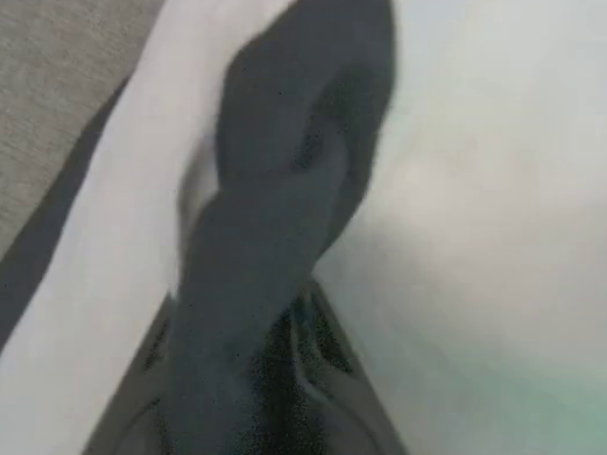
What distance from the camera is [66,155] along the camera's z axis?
0.416 ft

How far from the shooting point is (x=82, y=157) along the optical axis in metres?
0.127

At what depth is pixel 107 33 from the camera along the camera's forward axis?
5.12 inches

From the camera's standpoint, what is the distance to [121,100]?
125 millimetres

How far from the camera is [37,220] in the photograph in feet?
0.411
